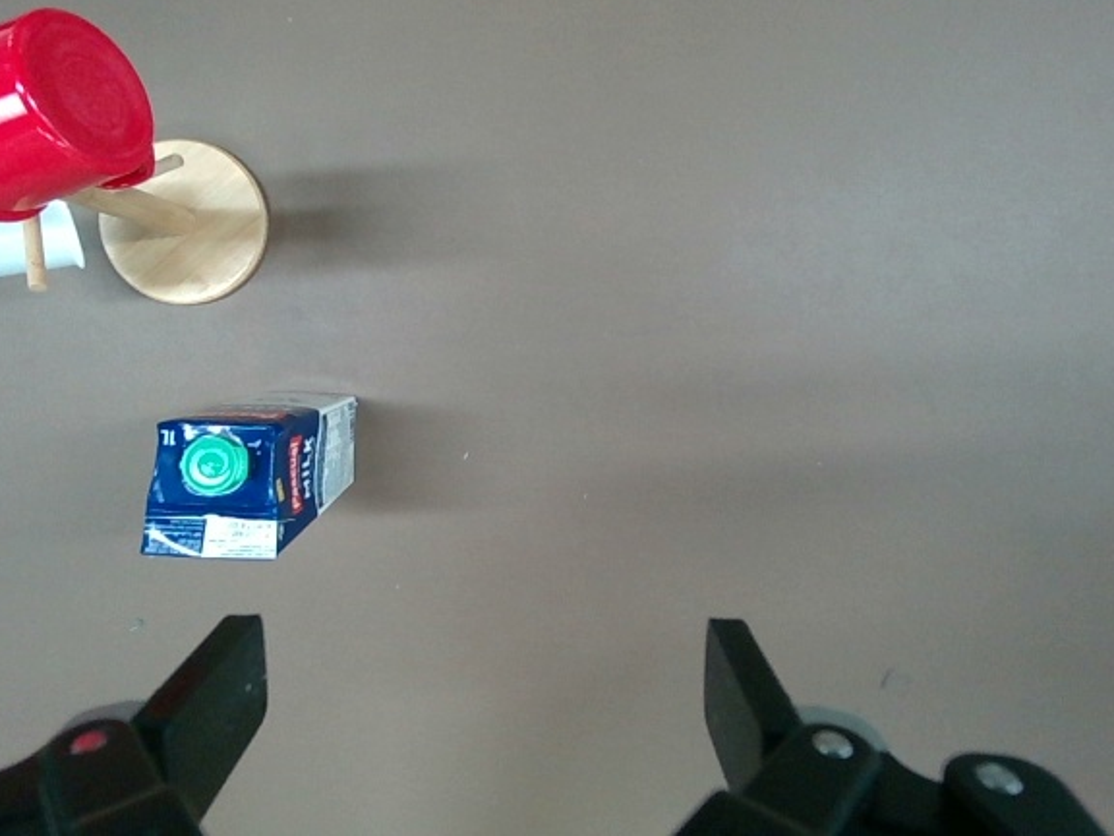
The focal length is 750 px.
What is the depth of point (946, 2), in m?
0.601
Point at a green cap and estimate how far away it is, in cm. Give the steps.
Position in the image: (213, 467)
Endpoints: (180, 466), (248, 466)
Span in the image = 248 - 180 = 68 px
True span ≈ 3.6 cm
Depth = focal length · true span / span in the image = 750 · 3.6 / 68 = 39.7 cm
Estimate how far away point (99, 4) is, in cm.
56.8
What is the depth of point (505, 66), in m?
0.587
